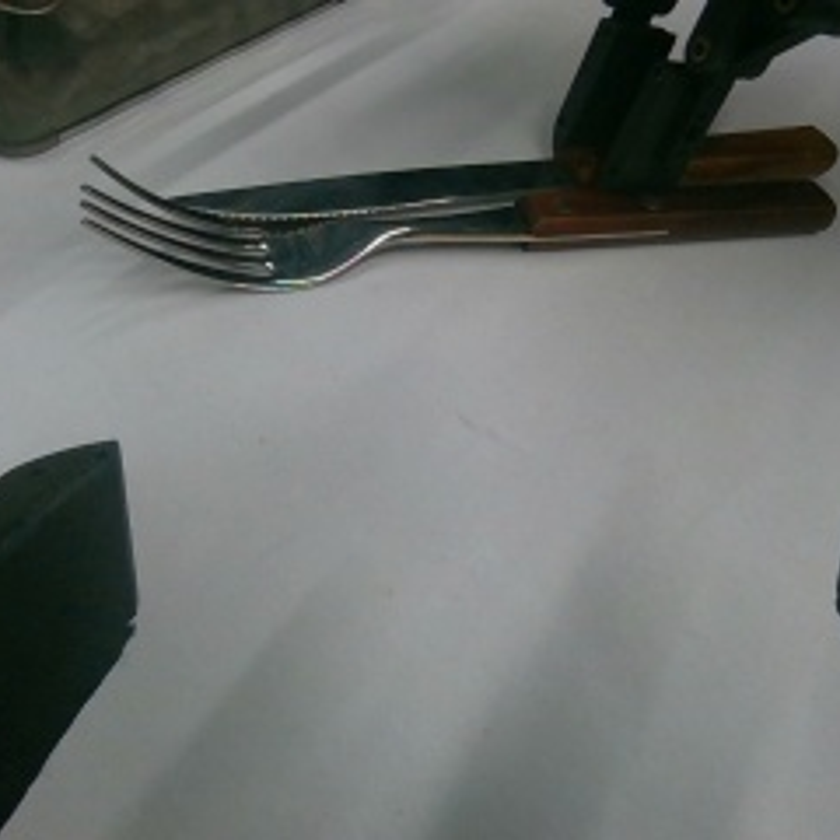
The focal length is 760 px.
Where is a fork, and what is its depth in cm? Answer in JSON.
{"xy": [274, 253], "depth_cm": 18.0}
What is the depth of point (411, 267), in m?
0.188
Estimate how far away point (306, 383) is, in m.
0.161
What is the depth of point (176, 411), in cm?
15.1
